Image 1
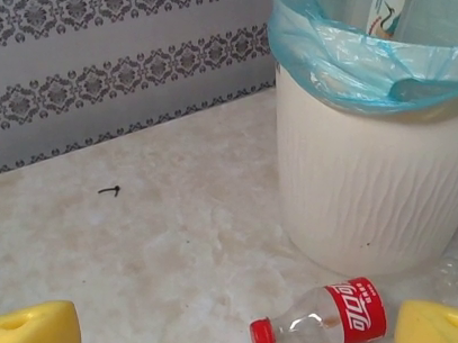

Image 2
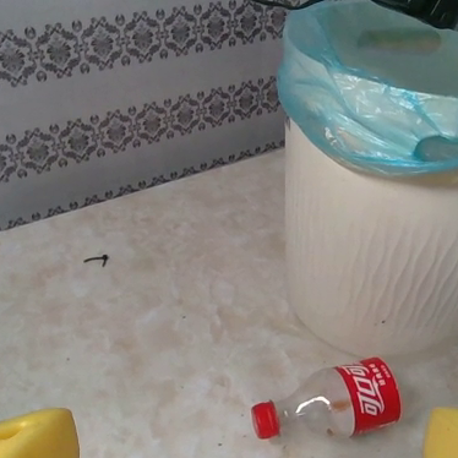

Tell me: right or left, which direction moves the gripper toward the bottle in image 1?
right
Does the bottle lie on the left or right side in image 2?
right
